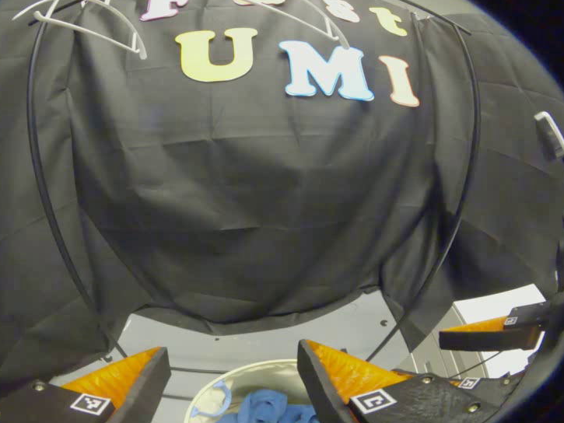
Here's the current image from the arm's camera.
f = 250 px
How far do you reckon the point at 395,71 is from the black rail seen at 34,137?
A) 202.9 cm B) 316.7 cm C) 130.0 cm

C) 130.0 cm

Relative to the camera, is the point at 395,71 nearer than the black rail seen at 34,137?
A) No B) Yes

A) No

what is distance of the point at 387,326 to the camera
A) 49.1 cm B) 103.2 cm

B) 103.2 cm

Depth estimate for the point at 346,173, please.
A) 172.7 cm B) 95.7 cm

B) 95.7 cm

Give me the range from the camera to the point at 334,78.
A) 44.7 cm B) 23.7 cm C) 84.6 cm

C) 84.6 cm

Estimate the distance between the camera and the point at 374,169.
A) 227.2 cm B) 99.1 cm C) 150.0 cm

B) 99.1 cm

